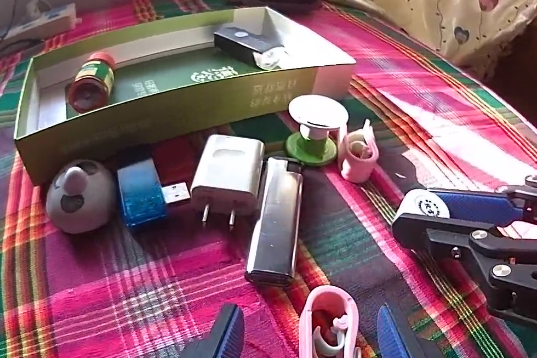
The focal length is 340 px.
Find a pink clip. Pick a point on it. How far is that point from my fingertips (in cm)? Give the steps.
Where the fingertips would meet: at (307, 312), depth ~ 13.1 cm
Pink clip: at (332, 300), depth ~ 13.3 cm
Ahead = object depth - fingertip depth = 13.3 - 13.1 = 0.2 cm
Right of the fingertips ~ 1.0 cm
Down from the fingertips ~ -0.4 cm
Straight-line distance = sqrt(ahead**2 + right**2 + down**2) = sqrt(0.2**2 + 1.0**2 + (-0.4)**2) = 1.1 cm
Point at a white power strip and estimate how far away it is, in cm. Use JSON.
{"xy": [58, 20], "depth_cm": 29.0}
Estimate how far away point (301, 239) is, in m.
0.168
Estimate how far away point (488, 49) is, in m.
0.541
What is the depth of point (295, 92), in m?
0.225
